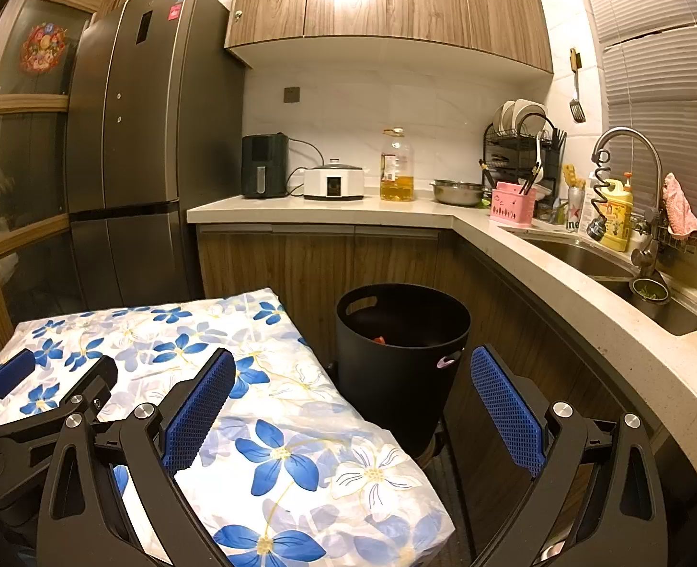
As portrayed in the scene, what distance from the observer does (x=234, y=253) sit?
1039 mm

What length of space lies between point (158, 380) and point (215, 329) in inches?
7.35

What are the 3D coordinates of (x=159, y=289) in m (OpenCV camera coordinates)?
(-0.734, 0.034, 0.966)

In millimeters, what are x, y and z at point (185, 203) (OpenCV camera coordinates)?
(-619, -294, 952)

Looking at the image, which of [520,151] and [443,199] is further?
[443,199]

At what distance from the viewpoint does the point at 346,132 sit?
135.0 cm

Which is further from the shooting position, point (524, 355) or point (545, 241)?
point (545, 241)

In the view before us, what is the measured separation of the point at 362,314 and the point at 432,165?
1.141 metres

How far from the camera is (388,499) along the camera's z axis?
0.783 ft

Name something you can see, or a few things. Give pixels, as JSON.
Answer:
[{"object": "black round trash bin", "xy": [401, 348]}]

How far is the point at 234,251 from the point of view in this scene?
3.397 ft

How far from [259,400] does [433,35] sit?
1364mm

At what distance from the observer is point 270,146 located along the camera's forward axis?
119.5 centimetres

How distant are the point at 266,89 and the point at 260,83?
0.191 ft

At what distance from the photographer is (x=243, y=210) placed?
3.153ft

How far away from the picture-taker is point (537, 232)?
0.799 m

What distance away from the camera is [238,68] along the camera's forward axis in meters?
1.115

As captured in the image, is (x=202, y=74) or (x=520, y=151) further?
(x=520, y=151)
